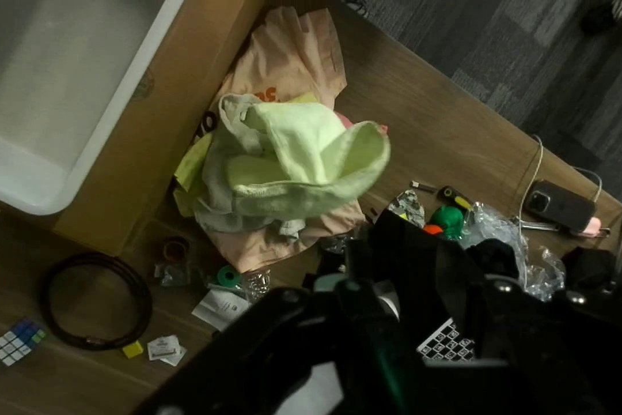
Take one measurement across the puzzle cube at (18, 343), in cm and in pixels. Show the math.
Physical size ≈ 5.6 cm
Opposite edges: (9, 330), (26, 354)
Size in the image = √((26 − 9)² + (354 − 330)²) = 29 px
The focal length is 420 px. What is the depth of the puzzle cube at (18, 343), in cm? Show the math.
Distance = focal length × physical size ÷ size in the image = 420 × 5.6 ÷ 29 = 81.1 cm
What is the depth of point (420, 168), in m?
0.905
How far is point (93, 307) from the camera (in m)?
0.863
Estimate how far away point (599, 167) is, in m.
1.781
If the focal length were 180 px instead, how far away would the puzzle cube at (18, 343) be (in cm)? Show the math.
Distance = focal length × physical size ÷ size in the image = 180 × 5.6 ÷ 29 = 34.8 cm
